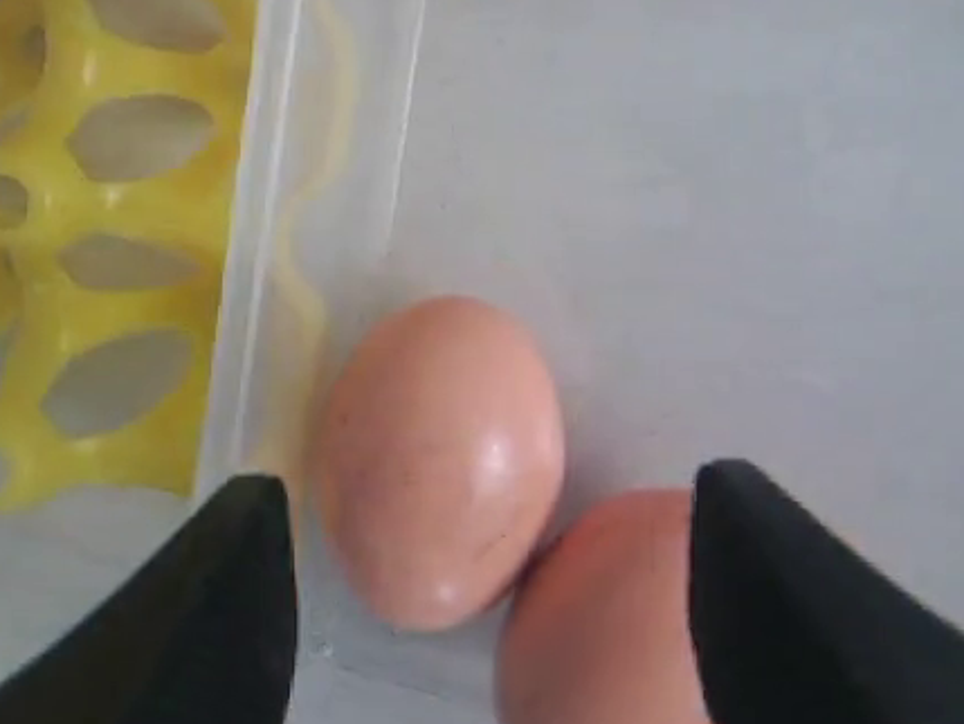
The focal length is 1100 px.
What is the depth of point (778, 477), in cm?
21.1
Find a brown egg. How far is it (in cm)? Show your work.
Pixel: (437, 464)
Edge pixels: (375, 328), (505, 588)
Span in the image = √((505 − 375)² + (588 − 328)²) = 291 px
Actual span ≈ 4.9 cm
Depth = focal length × actual span / span in the image = 1100 × 4.9 / 291 = 18.5 cm
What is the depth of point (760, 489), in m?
0.11
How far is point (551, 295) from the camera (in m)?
0.21
